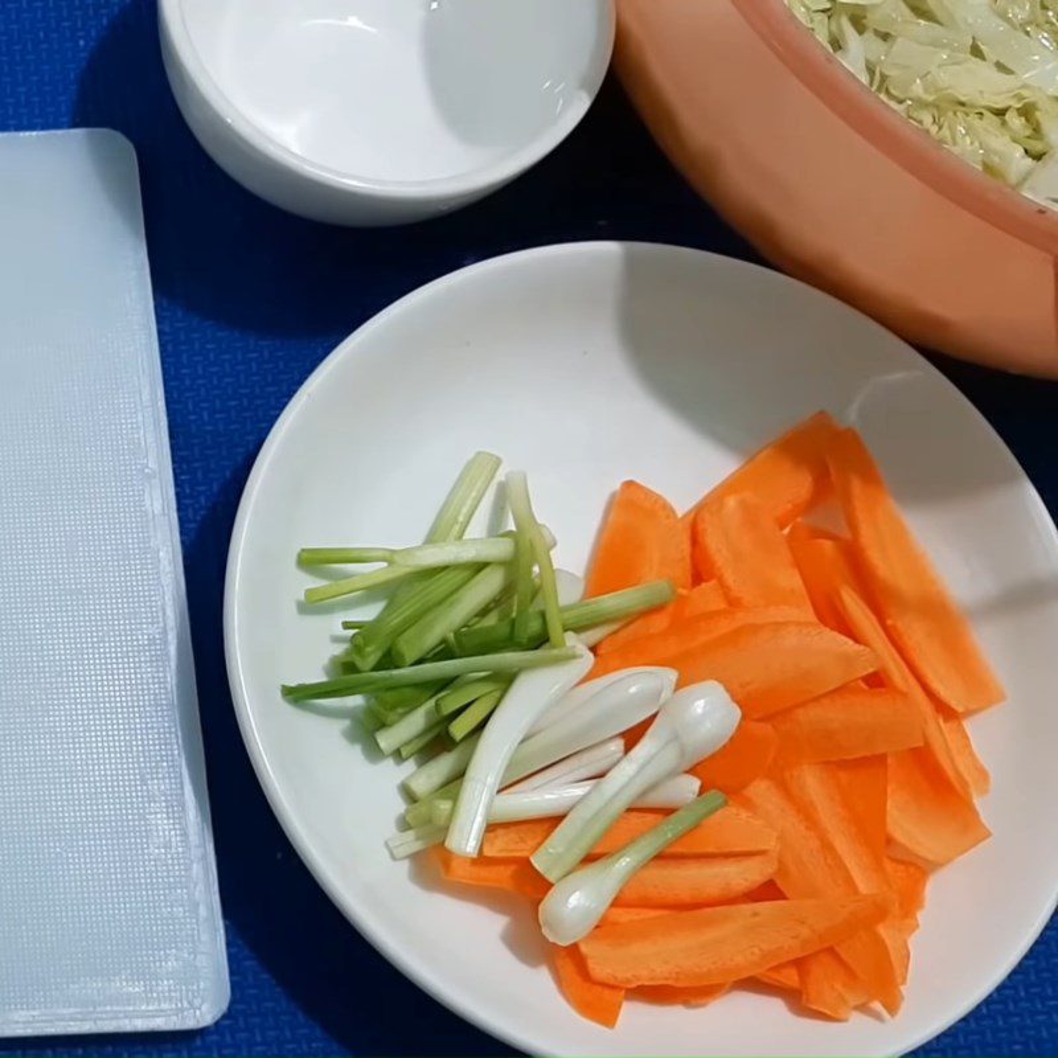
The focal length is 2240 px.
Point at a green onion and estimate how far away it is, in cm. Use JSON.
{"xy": [425, 673], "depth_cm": 51.1}
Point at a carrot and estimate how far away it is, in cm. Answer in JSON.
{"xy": [721, 942], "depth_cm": 50.7}
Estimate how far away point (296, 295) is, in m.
0.568
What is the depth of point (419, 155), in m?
0.561
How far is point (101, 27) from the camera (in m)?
0.571
